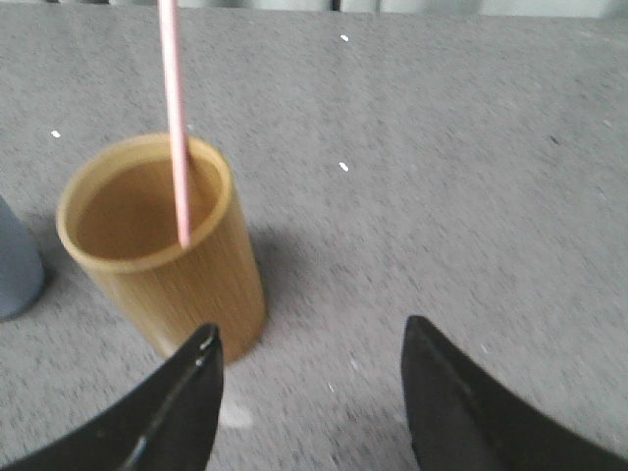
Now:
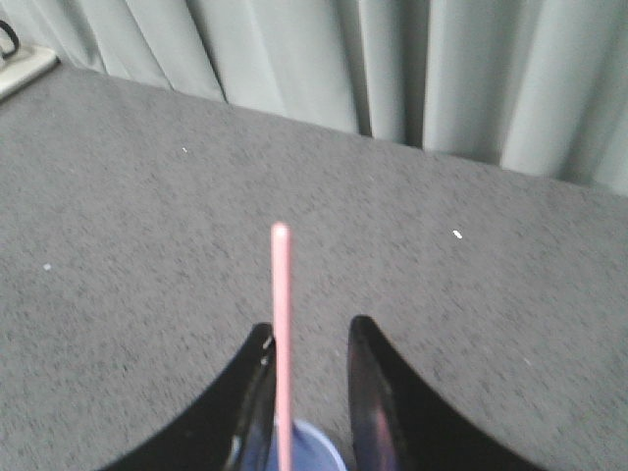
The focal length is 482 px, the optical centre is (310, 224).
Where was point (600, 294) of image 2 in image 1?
[240, 77]
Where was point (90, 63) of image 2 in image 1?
out of view
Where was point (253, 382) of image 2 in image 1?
on the gripper
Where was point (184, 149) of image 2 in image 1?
out of view
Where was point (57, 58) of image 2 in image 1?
out of view
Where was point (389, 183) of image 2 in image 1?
[76, 36]
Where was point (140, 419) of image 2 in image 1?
out of view
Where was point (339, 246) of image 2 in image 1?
[29, 90]
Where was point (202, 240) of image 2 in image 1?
out of view
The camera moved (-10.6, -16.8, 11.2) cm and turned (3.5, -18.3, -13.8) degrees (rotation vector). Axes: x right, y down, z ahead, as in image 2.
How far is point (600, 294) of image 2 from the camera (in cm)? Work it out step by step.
Same point in image 1: (240, 77)
Lens distortion: small
Corrected for the turn = (240, 77) rotated by (-3.5, 18.3, 13.8) degrees = (428, 113)
Parallax in y = 113 − 294 = -181 px
Pixels from centre = 113 − 224 = -111 px
Depth = (focal length × move down − pixels from centre × move ahead) / parallax = (482 × (-16.8) − (-111) × 11.2) / (-181) = (-8097.6 − (-1243.2)) / (-181) = -6854.4 / (-181) = 37.9 cm
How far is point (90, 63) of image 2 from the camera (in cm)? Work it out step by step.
Same point in image 1: out of view, so can't triangulate
Depth ≈ 74.4 cm
